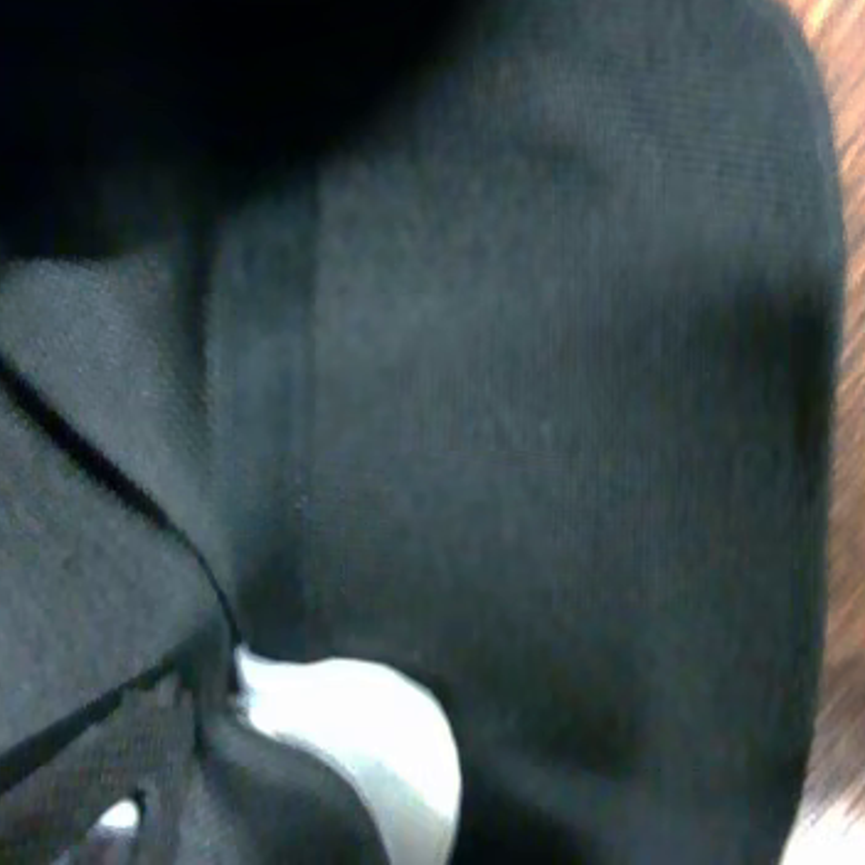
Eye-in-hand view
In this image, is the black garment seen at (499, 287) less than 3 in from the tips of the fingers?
Yep
